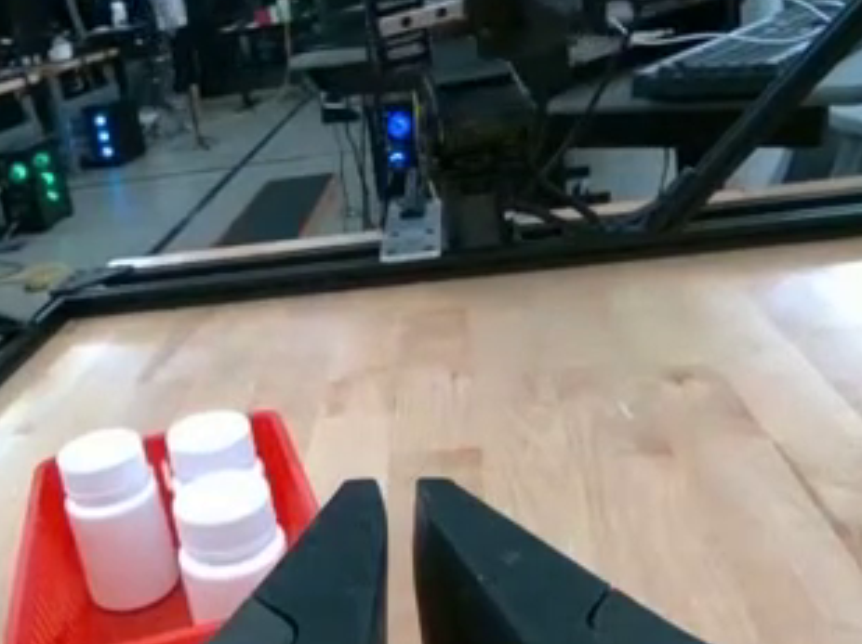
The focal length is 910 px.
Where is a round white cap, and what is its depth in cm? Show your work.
Pixel: (227, 525)
Opposite edges: (177, 528), (272, 506)
Span in the image = sqrt((272 - 177)^2 + (528 - 506)^2) = 98 px
Real span: about 3.5 cm
Distance = focal length * real span / span in the image = 910 * 3.5 / 98 = 32.5 cm
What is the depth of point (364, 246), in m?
0.792
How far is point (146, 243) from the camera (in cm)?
348.6
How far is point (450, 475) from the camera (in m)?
0.453
